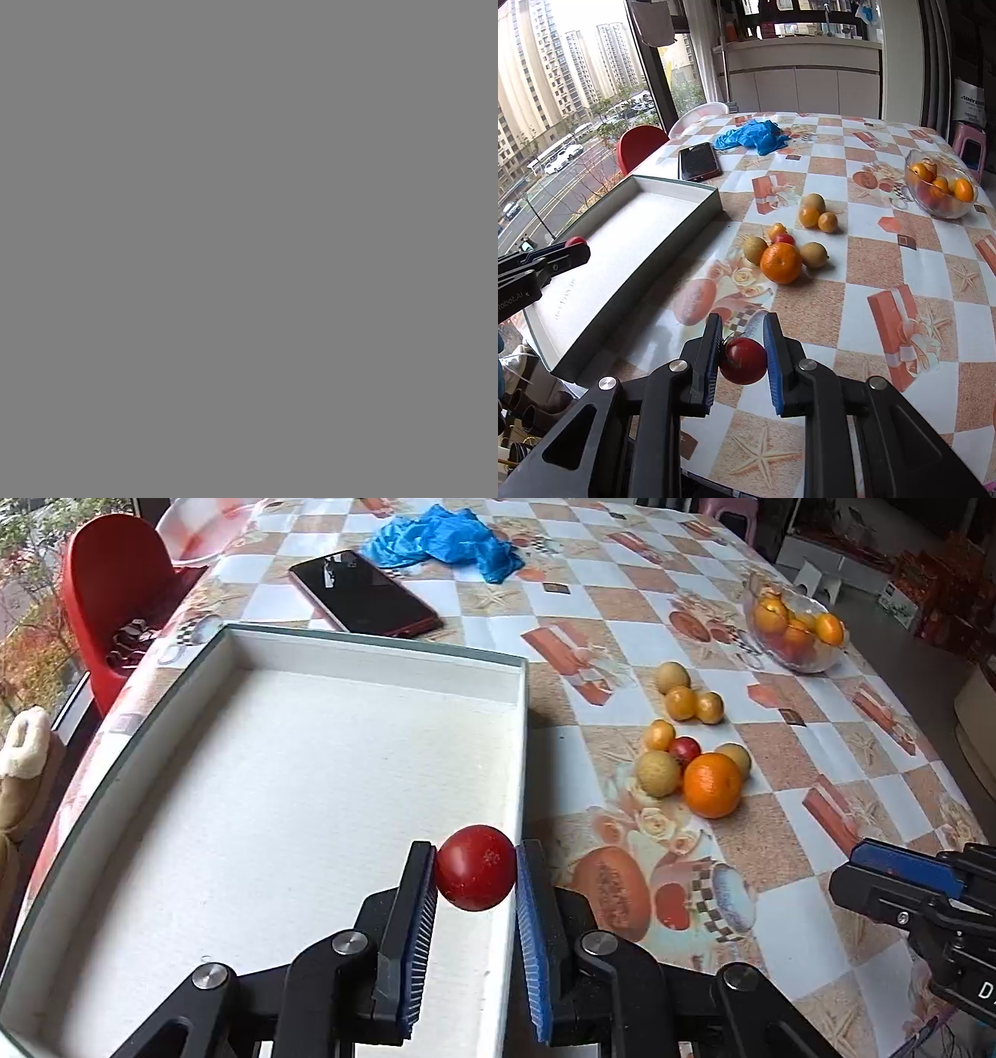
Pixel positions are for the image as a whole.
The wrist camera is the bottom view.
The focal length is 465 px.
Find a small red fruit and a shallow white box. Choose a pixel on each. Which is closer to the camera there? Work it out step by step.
Small red fruit: pixel (476, 869), depth ≈ 11.0 cm
Shallow white box: pixel (262, 794), depth ≈ 22.8 cm
Compare the depths: 11.0 < 22.8
Closer: small red fruit
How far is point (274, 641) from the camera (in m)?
0.29
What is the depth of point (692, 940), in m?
0.19
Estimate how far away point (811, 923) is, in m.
0.20
